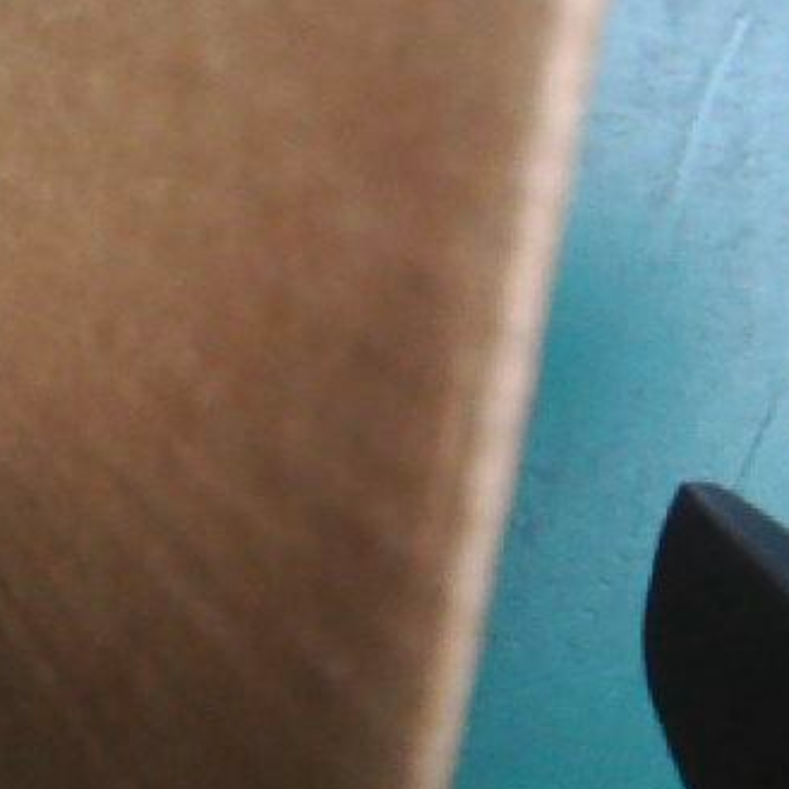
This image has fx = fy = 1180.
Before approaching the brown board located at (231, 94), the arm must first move two millimetres to the left and fifty-six millimetres up.
